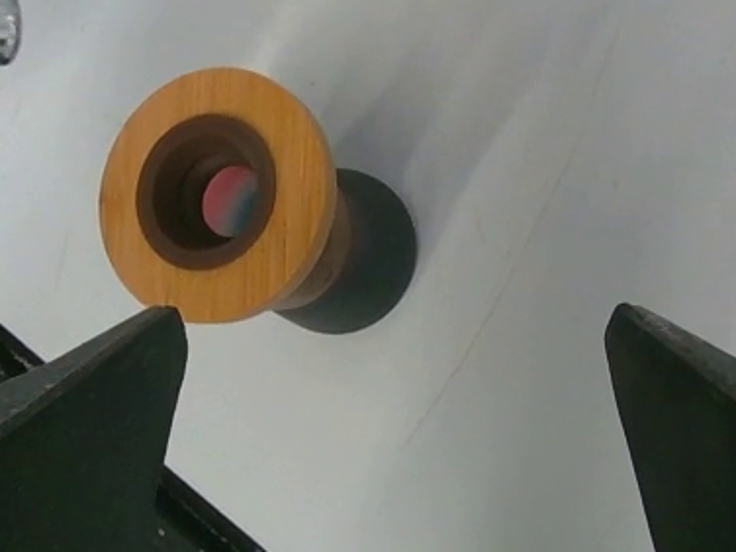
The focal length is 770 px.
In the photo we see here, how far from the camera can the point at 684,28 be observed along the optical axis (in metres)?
0.370

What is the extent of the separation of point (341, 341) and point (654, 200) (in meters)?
0.179

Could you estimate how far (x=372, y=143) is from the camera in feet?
1.398

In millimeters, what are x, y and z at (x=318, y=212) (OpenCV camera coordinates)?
(-18, -23, 278)

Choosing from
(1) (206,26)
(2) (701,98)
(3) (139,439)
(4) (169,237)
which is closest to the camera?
(3) (139,439)

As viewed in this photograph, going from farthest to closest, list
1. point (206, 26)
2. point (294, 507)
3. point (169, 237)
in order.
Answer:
point (206, 26), point (294, 507), point (169, 237)

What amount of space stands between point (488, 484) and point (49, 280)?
306 millimetres

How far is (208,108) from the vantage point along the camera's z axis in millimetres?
299

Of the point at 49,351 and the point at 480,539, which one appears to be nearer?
the point at 480,539

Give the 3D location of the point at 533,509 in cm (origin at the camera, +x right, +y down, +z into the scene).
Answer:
(8.1, 11.4, 37.7)

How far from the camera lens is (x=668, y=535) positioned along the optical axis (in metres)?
0.118

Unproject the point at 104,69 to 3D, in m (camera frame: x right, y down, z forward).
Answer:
(-0.172, -0.136, 0.501)

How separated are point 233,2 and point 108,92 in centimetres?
10.3

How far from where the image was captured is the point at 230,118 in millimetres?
294

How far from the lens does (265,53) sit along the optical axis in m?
0.457

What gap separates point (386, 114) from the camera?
42.5 centimetres

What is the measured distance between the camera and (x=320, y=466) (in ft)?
1.381

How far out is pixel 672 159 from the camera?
367 mm

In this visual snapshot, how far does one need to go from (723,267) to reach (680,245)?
0.072 ft

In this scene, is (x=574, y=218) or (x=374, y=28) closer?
(x=574, y=218)

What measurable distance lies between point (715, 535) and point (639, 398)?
0.033m

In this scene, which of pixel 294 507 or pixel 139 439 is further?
pixel 294 507

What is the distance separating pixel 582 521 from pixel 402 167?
0.203 meters
